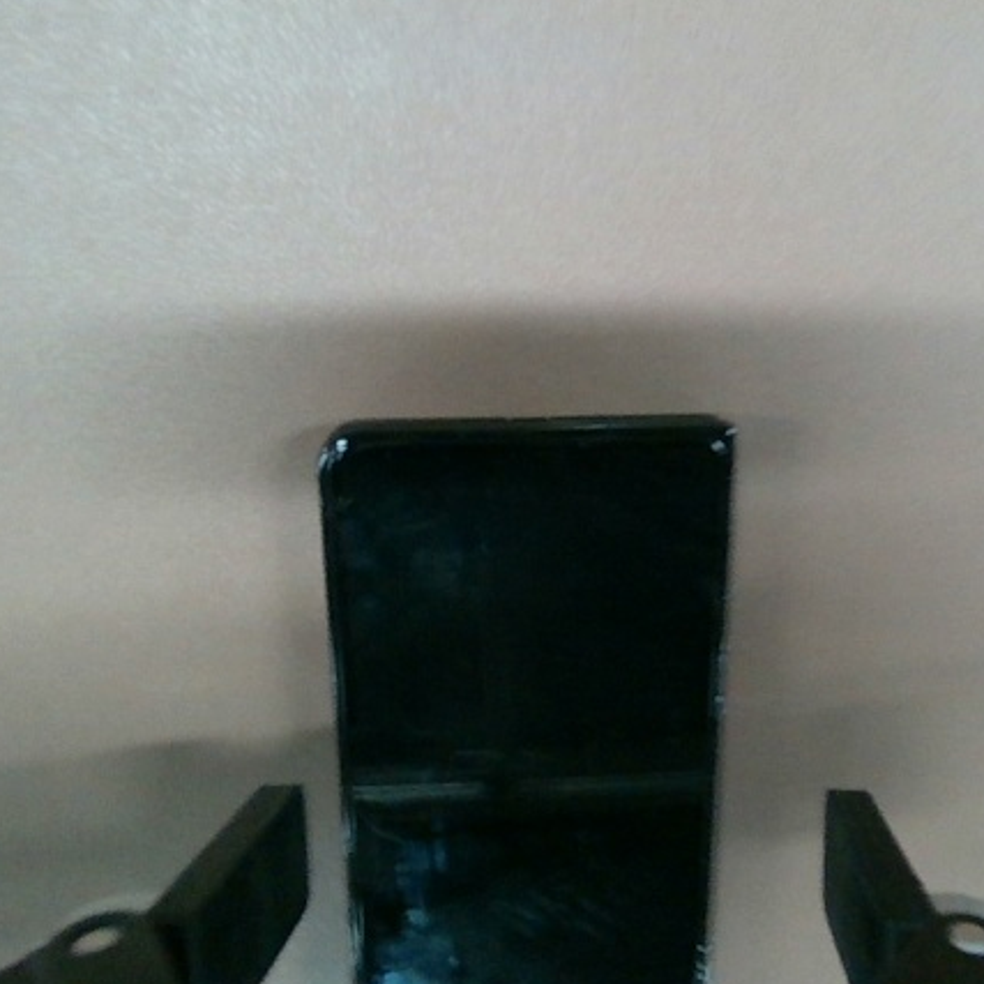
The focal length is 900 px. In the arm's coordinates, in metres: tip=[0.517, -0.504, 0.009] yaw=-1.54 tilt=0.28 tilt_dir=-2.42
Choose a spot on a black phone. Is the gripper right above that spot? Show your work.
Black phone: pixel (531, 568)
Going straight down, the gripper lands at: (566, 810)
Offset right in the picture: about -0.003 m
Offset up in the picture: about 0.050 m
Picture right, in the arm's axes = (cos(yaw), sin(yaw)) = (cos(-1.54), sin(-1.54)) = (0.031, -1.000)
Picture up, in the arm's axes = (-sin(yaw), cos(yaw)) = (1.000, 0.031)
Move = offset right * picture right + offset up * picture up = -0.003 * (0.031, -1.000) + 0.050 * (1.000, 0.031) = (0.050, 0.005) m
New position = tip + move = (0.517, -0.504) + (0.050, 0.005) = (0.567, -0.499) m
Distance to move = sqrt(0.050^2 + 0.005^2) = 0.050 m
Lined up (within 0.02 m)? 0.050 >= 0.02, so no
